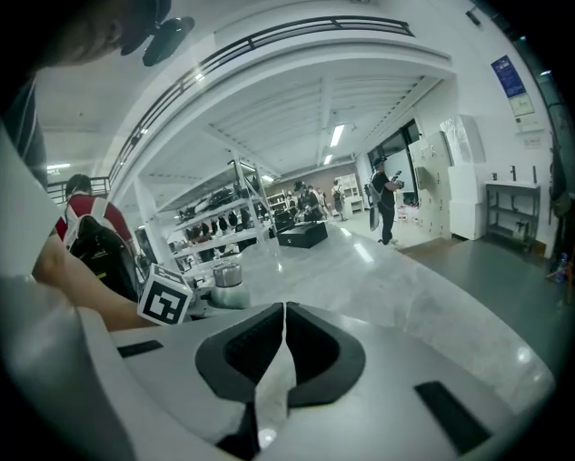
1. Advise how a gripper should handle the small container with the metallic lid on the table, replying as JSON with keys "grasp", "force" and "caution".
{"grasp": "close around the sides of the body, not just the lid", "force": "gentle but firm", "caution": "keep it upright in case the lid is loose or there is something inside"}
2. Of point <322, 145> and point <370, 284>, which sits deeper in the scene?
Point <322, 145>, I'd say.
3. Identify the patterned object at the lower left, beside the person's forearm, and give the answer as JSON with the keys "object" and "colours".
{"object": "cube with a square fiducial marker on its face", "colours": ["black", "white"]}
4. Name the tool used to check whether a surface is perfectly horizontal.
A spirit level
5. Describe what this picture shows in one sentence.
A fisheye view over a gripper's dark fingers shows a pale, shiny tabletop in a bright white indoor space with shelves, a railed upper level and several people around.
6. Compare the depth of the point near <229, 275> and point <352, 280>. Which is farther?
Point <352, 280> is farther.
